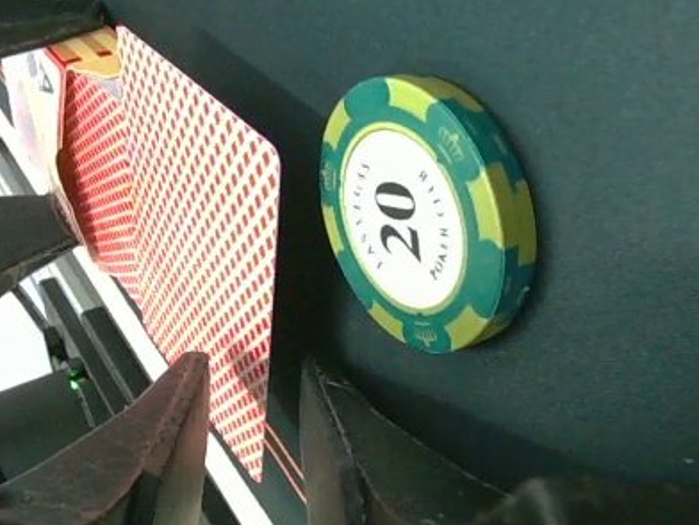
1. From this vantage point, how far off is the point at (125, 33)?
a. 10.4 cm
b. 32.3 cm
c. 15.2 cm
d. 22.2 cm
c.
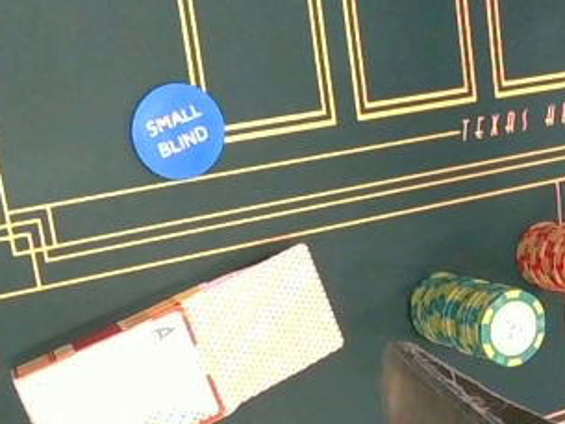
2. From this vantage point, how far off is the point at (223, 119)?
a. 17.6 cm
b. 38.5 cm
b.
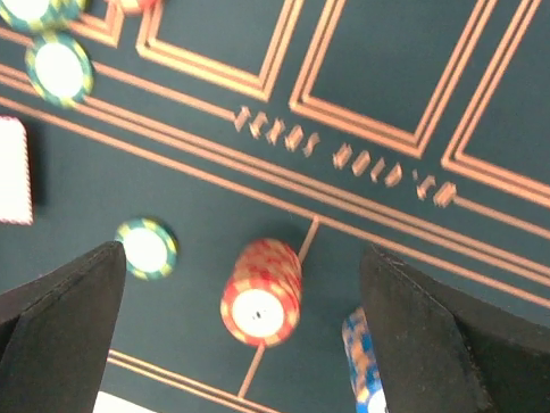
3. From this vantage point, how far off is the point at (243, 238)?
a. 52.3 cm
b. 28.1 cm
b.
